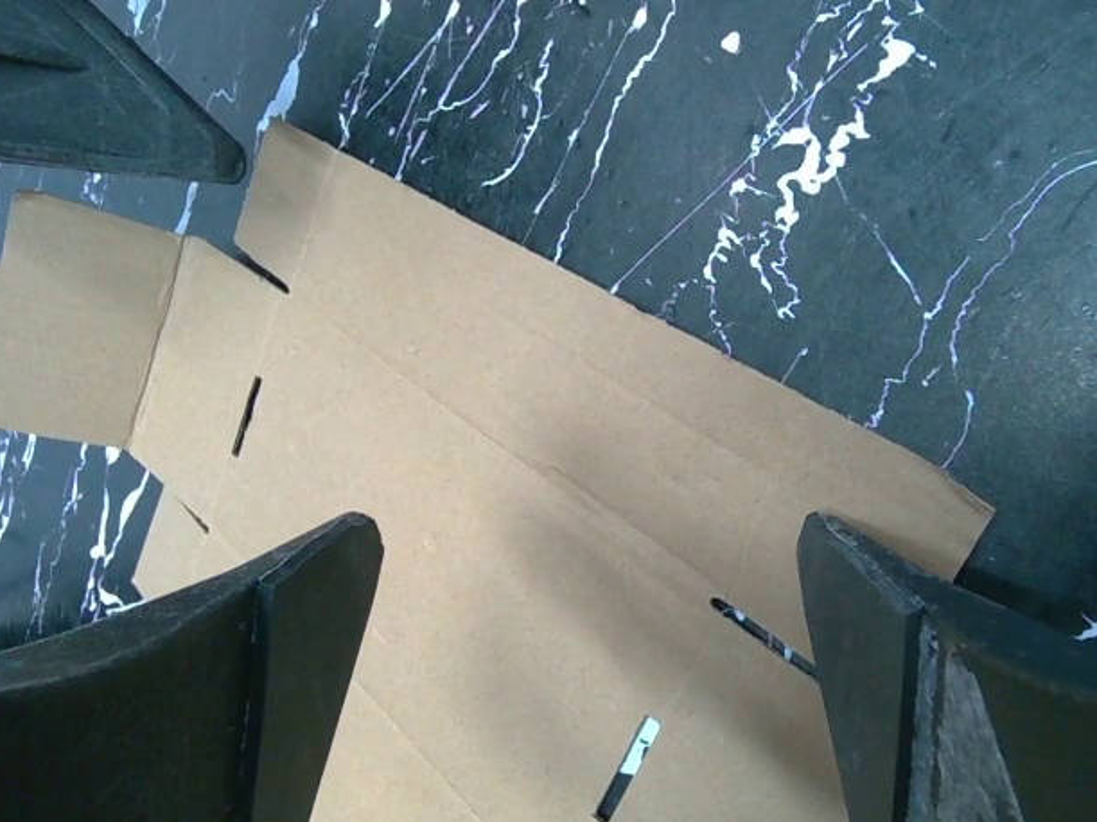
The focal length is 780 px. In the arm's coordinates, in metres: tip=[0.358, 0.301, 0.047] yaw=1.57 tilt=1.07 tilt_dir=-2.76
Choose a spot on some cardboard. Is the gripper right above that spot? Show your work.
Cardboard: at (587, 474)
Where the gripper would land: (664, 526)
Gap right in the image ≈ -0.021 m
Gap up in the image ≈ 0.012 m
Image right, in the arm's axes = (cos(yaw), sin(yaw)) = (cos(1.57), sin(1.57)) = (0.001, 1.000)
Image up, in the arm's axes = (-sin(yaw), cos(yaw)) = (-1.000, 0.001)
Move = gap right × image right + gap up × image up = -0.021 × (0.001, 1.000) + 0.012 × (-1.000, 0.001) = (-0.012, -0.021) m
Goal = tip + move = (0.358, 0.301) + (-0.012, -0.021) = (0.346, 0.280) m
Length of the move = √((-0.012)² + (-0.021)²) = 0.024 m
Lined up (within 0.02 m)? 0.024 ≥ 0.02, so no
